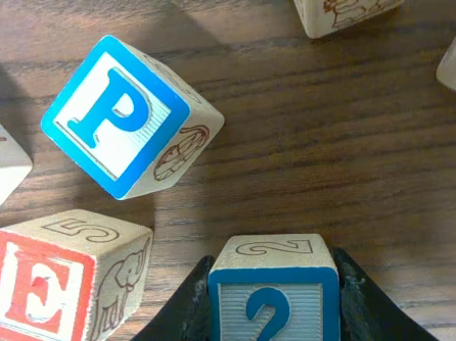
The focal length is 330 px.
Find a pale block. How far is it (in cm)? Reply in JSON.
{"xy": [274, 277], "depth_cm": 7.6}
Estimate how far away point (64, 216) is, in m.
0.105
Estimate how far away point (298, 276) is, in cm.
7.6
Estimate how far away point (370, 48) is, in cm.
10.0
